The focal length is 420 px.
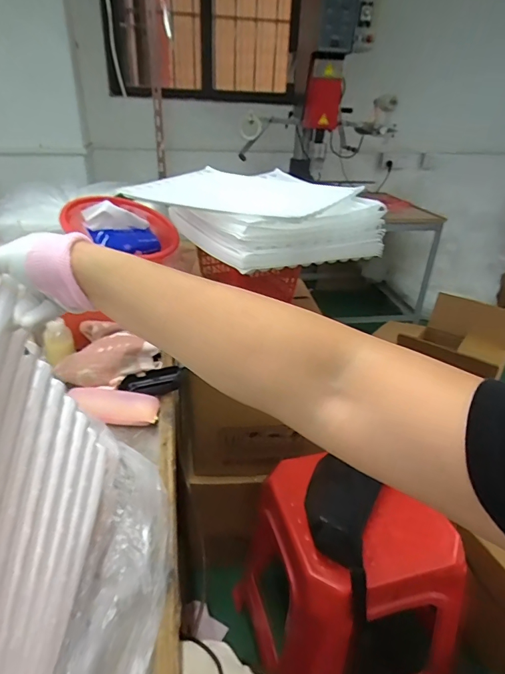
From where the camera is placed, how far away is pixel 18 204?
4.075ft

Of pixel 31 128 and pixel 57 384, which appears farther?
pixel 31 128

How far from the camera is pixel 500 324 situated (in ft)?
5.53

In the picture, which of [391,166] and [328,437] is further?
[391,166]

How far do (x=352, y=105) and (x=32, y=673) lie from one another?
201.2 cm

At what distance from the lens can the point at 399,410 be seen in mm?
242

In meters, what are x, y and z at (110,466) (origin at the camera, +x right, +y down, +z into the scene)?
(-0.198, 0.180, 0.585)

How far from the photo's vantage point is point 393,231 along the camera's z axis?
75.84 inches

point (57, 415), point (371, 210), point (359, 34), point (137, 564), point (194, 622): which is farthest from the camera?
point (359, 34)

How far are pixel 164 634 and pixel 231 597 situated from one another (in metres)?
0.76

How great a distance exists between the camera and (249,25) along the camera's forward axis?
7.242ft

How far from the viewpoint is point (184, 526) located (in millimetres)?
1025

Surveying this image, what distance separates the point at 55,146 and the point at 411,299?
6.619 ft

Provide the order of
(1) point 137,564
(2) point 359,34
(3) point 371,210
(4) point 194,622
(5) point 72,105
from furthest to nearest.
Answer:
1. (5) point 72,105
2. (2) point 359,34
3. (4) point 194,622
4. (3) point 371,210
5. (1) point 137,564

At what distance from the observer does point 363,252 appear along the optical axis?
77.6 centimetres

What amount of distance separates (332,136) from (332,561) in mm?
1803

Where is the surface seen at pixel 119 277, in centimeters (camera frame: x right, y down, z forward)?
(-10.2, -4.5, 32.2)

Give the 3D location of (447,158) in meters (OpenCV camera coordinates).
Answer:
(0.984, -0.903, 2.123)

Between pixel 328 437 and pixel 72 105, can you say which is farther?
pixel 72 105

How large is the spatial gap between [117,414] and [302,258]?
0.40 meters

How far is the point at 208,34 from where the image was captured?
213.5 centimetres

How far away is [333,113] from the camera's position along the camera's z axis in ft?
5.92

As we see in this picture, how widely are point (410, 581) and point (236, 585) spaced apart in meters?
0.55
